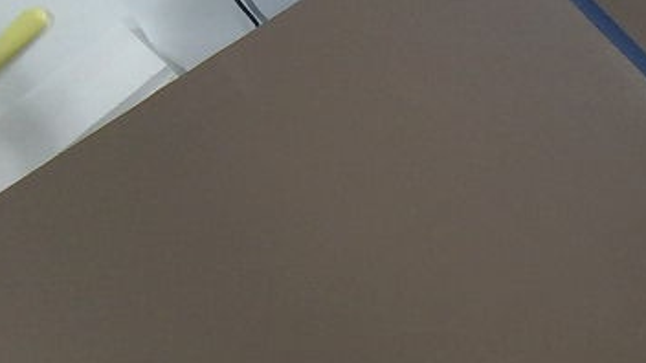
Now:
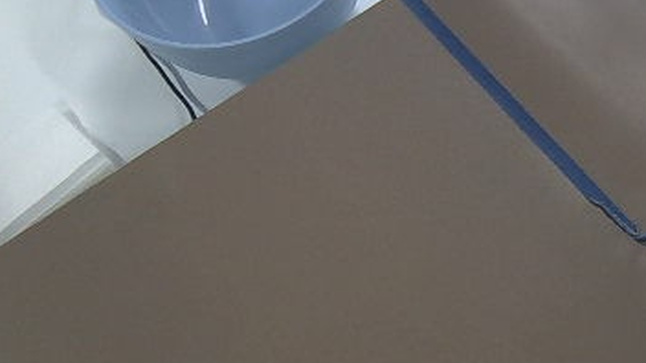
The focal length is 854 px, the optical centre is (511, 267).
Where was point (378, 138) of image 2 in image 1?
[451, 38]
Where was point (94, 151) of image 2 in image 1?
[160, 64]
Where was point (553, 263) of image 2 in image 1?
[631, 162]
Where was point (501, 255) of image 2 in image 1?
[577, 154]
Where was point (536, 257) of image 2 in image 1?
[614, 156]
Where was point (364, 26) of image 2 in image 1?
out of view
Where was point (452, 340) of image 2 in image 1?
[527, 238]
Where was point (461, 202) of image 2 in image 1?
[536, 102]
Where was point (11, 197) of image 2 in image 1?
[82, 110]
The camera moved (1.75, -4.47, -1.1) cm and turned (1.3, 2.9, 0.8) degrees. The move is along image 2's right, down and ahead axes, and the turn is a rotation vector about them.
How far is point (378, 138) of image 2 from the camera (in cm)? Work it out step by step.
Same point in image 1: (451, 38)
Lens distortion: small
Without the rotation = (451, 38) rotated by (-1.3, -2.9, -0.8) degrees = (405, 59)
Parallax in y = 59 - 138 = -79 px
Pixels from centre = 59 - 267 = -208 px
Depth = (focal length × move down - pixels from centre × move ahead) / parallax = (854 × (-4.47) - (-208) × (-1.1)) / (-79) = (-3817.38 - 228.8) / (-79) = -4046.18 / (-79) = 51.2 cm
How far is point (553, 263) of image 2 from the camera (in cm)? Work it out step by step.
Same point in image 1: (631, 162)
Lens distortion: small
Without the rotation = (631, 162) rotated by (-1.3, -2.9, -0.8) degrees = (586, 181)
Parallax in y = 181 - 263 = -82 px
Pixels from centre = 181 - 267 = -86 px
Depth = (focal length × move down - pixels from centre × move ahead) / parallax = (854 × (-4.47) - (-86) × (-1.1)) / (-82) = (-3817.38 - 94.6) / (-82) = -3911.98 / (-82) = 47.7 cm
